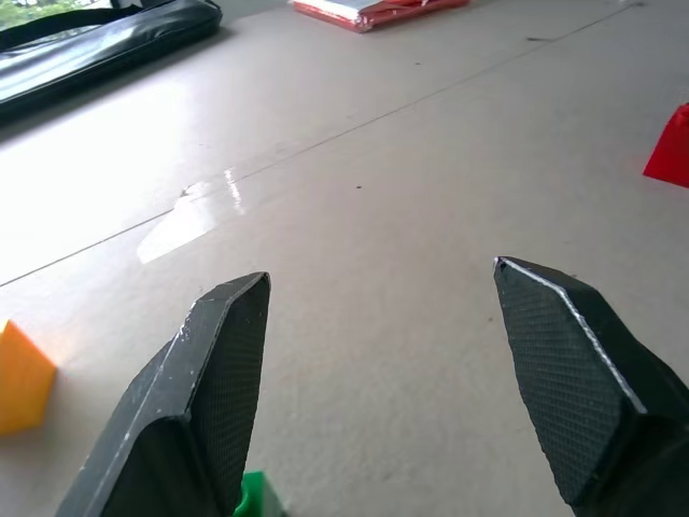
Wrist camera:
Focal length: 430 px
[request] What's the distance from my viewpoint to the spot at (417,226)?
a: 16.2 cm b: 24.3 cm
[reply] b
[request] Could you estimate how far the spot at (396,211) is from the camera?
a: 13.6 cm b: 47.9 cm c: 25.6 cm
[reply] c
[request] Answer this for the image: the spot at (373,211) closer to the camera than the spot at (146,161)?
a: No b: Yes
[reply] b
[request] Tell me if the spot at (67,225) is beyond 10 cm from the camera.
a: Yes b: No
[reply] a
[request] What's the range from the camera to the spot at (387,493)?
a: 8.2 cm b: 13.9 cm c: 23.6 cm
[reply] b
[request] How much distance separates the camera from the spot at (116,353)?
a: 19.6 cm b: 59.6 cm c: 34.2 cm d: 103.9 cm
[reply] a
